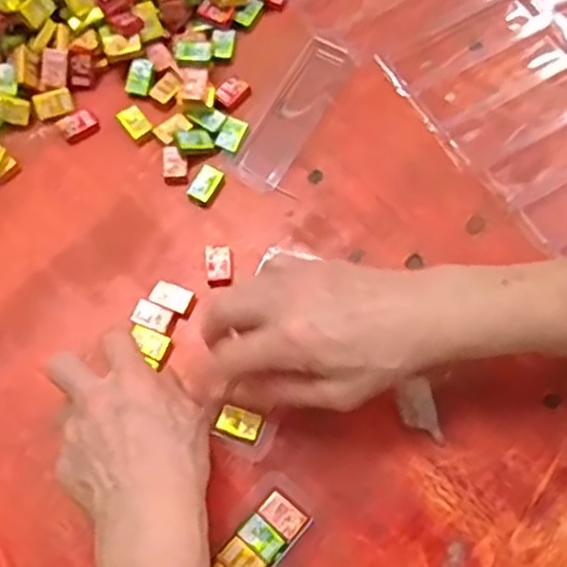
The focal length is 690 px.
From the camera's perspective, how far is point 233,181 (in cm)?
49.2

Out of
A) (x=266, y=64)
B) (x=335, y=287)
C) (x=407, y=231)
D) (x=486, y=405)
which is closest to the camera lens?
(x=335, y=287)

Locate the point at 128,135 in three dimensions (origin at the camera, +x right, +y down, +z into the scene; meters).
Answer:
(-0.111, -0.106, 0.510)

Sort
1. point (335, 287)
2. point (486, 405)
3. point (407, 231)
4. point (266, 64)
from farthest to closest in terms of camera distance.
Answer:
1. point (266, 64)
2. point (407, 231)
3. point (486, 405)
4. point (335, 287)

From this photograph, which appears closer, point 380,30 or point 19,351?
point 19,351

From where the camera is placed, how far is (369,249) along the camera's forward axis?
47.5cm

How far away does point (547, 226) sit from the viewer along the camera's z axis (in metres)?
0.471

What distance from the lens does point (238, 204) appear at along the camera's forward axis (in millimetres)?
488

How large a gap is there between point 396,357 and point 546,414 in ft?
0.440

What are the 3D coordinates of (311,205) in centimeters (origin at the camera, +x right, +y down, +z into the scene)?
(2.0, -5.4, 48.8)

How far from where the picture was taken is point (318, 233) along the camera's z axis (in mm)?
479

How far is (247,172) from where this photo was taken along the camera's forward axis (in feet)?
1.631

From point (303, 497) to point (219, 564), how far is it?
62 mm

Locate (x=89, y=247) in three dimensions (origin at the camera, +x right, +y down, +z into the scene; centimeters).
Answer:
(-13.2, -2.4, 47.9)

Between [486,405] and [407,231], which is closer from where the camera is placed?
[486,405]

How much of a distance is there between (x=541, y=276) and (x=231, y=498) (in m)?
0.221

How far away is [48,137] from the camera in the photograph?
51.3 centimetres

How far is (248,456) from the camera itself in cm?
41.8

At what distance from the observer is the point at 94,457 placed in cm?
35.9

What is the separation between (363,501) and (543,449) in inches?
4.66

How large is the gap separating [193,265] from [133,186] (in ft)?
0.244

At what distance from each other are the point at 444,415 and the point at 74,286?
10.14 inches

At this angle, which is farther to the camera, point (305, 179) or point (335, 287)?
point (305, 179)
